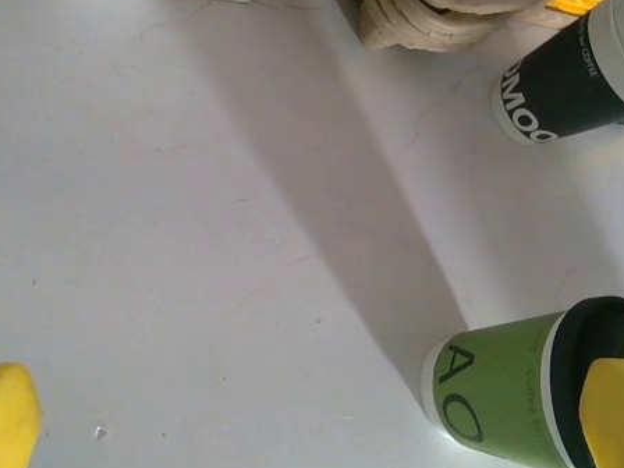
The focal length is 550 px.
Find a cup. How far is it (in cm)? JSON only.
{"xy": [503, 383], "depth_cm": 25.3}
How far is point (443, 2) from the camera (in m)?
0.300
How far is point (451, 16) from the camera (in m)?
0.317
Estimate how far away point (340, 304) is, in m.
0.311
